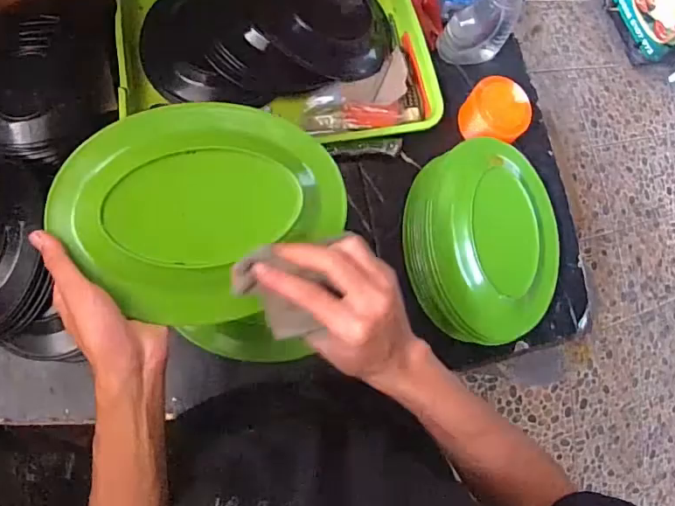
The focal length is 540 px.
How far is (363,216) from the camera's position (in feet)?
2.210

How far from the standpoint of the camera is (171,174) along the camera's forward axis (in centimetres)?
38.0

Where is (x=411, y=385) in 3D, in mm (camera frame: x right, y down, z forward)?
(64, 111, 437)

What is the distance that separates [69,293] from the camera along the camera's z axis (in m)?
0.354

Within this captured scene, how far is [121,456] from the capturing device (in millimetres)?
374

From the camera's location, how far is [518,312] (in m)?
0.615

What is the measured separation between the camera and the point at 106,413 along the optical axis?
0.365 meters

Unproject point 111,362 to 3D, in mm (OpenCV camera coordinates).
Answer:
(-158, 83, 358)

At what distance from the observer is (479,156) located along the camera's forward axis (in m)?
0.648

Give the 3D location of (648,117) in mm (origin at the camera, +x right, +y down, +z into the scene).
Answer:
(1192, -433, 1723)

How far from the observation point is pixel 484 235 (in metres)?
0.609

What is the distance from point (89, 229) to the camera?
0.370 meters
